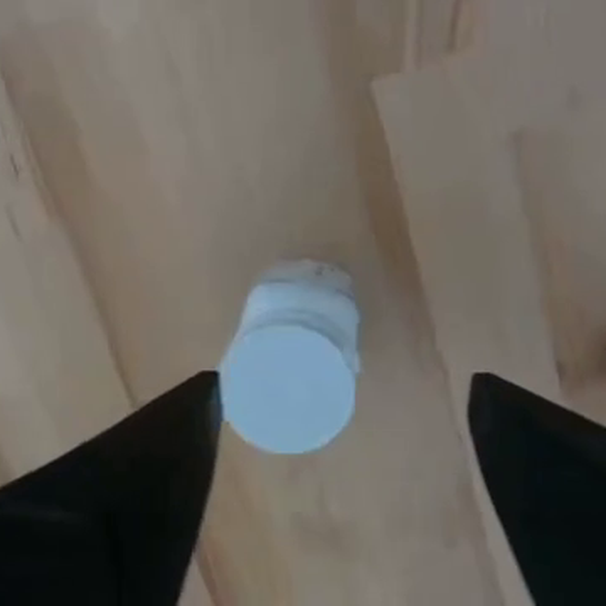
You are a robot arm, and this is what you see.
Operator: How far apart are the fingertips and the white-capped white round bottle located at (292, 364)?
[1] 8 mm
[2] 4 mm
[3] 15 mm
[4] 31 mm
Robot: [4]
